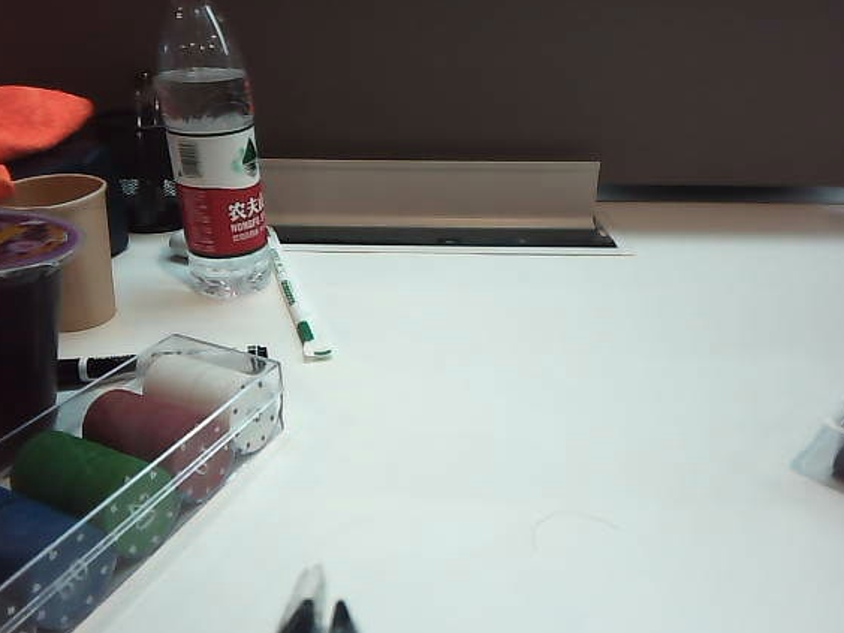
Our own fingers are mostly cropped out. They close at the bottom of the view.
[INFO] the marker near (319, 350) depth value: 17.7 inches
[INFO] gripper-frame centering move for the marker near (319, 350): Left by 1.5 inches / down by 5.3 inches
